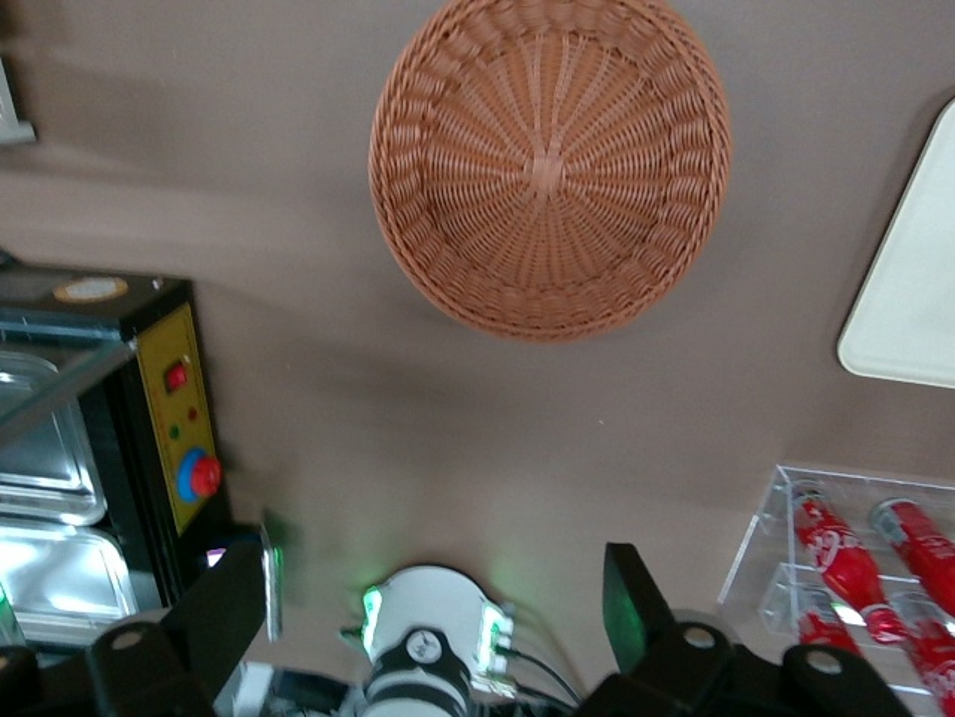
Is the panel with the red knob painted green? No, the panel is yellow.
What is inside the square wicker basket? The wicker basket is round, not square, and it's empty.
Say whether the basket at [551, 166] is less than 1 m from the pincer tips. (yes/no) yes
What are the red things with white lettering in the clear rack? Bottles of Coca-Cola
